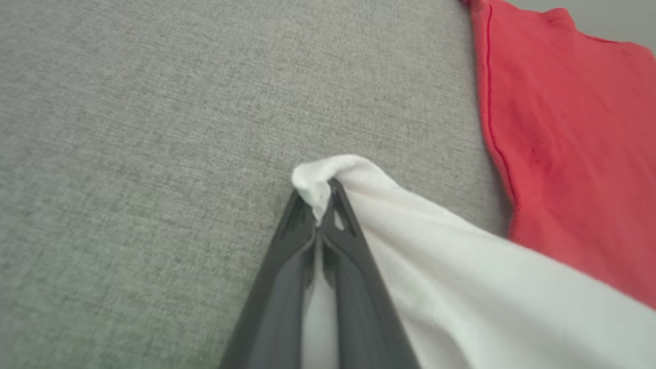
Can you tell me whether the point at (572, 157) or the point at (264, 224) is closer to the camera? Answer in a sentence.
The point at (264, 224) is nearer the lens.
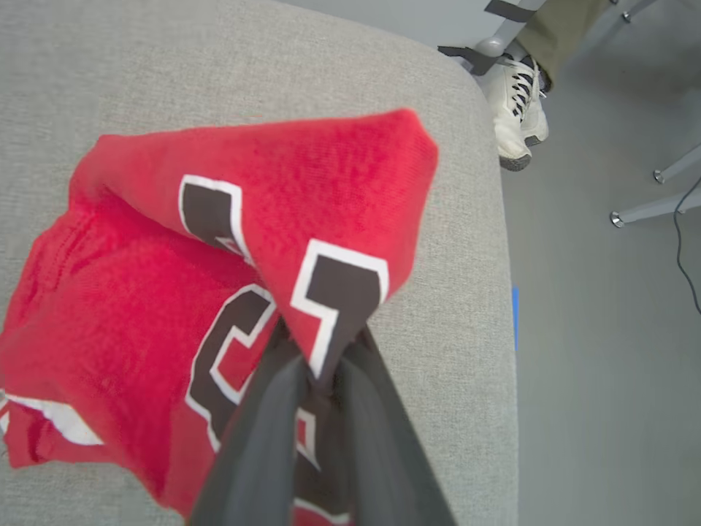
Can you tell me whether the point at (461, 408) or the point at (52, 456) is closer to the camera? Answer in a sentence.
The point at (52, 456) is nearer the lens.
